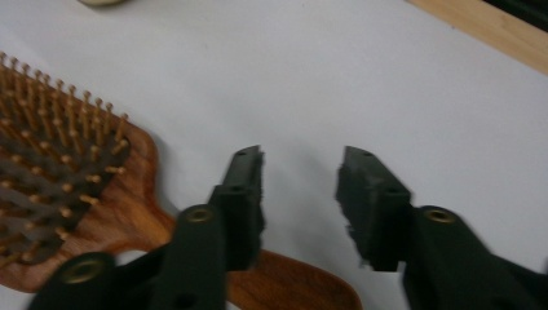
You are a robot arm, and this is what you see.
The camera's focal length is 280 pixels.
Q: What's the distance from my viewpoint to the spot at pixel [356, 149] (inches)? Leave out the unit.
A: 4.1
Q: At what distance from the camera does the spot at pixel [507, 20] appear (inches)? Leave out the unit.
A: 10.6
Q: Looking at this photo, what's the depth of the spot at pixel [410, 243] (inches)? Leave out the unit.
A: 2.8
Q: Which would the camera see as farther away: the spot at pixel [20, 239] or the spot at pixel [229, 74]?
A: spot at pixel [229, 74]
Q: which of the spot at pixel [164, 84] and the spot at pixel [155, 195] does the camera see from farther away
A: spot at pixel [164, 84]
